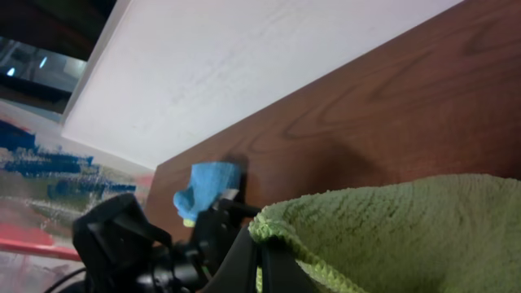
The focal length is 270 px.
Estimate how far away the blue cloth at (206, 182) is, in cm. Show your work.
True size ≈ 16.5 cm
Edge pixels: (175, 206), (233, 163)
Size in the image = sqrt((233 - 175)^2 + (206 - 163)^2) = 72 px
Distance = focal length * true size / size in the image = 270 * 16.5 / 72 = 61.9 cm
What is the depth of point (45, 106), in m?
1.032
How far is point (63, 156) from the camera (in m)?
1.088
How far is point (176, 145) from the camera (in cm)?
101.5
